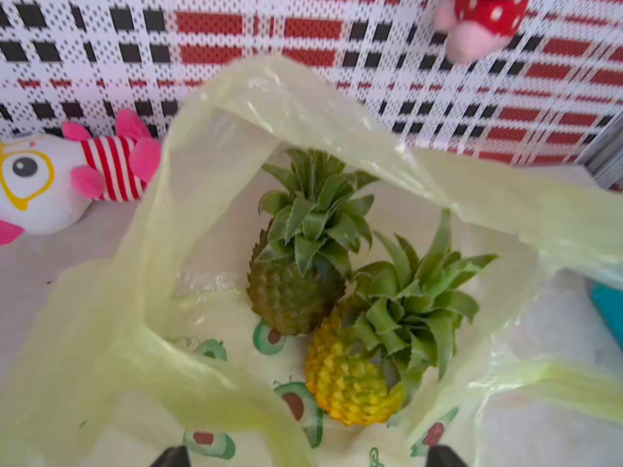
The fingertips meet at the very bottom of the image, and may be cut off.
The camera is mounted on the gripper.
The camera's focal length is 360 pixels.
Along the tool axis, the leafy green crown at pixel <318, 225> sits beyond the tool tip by 6 inches.
